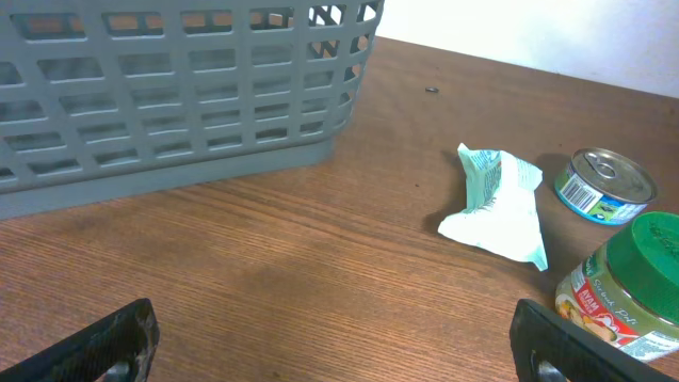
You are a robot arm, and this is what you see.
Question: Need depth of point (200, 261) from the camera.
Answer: 25.0 cm

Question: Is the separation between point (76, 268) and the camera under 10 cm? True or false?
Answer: False

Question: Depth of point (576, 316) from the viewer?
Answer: 23.3 cm

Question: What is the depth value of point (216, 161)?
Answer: 28.9 cm

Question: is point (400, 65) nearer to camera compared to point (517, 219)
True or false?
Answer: False

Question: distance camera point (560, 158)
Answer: 39.0 cm

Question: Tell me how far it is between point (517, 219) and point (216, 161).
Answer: 24.4 cm

